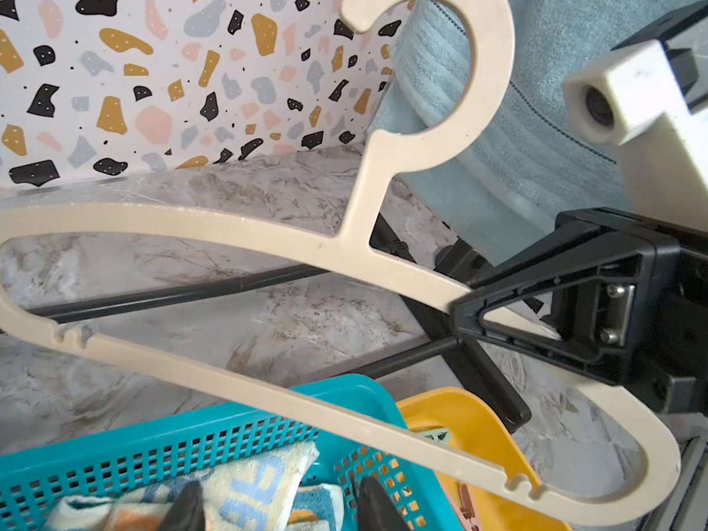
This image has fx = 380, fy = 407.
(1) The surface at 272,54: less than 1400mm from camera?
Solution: Yes.
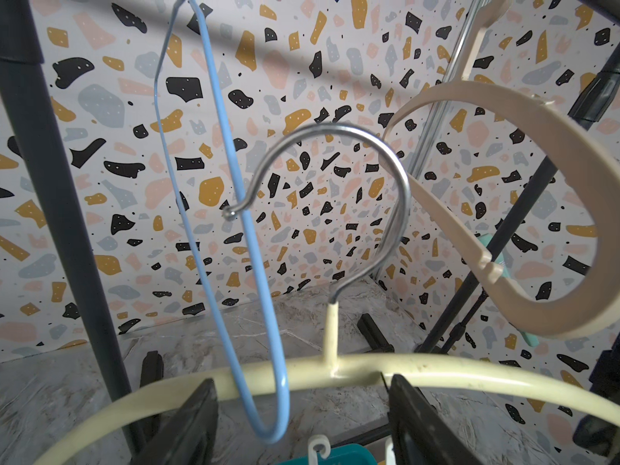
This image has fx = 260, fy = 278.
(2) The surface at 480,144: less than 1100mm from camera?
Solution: Yes.
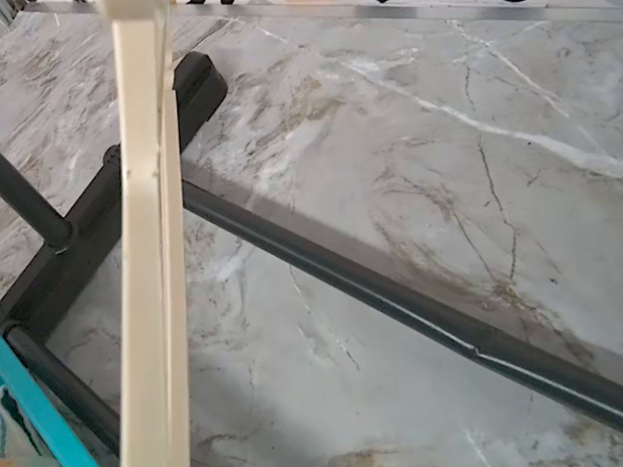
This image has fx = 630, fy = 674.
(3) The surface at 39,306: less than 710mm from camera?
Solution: Yes.
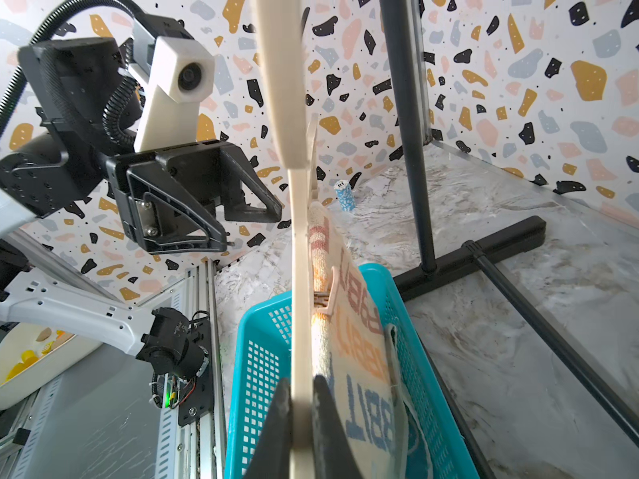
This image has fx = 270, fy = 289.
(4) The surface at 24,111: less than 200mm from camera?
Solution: No.
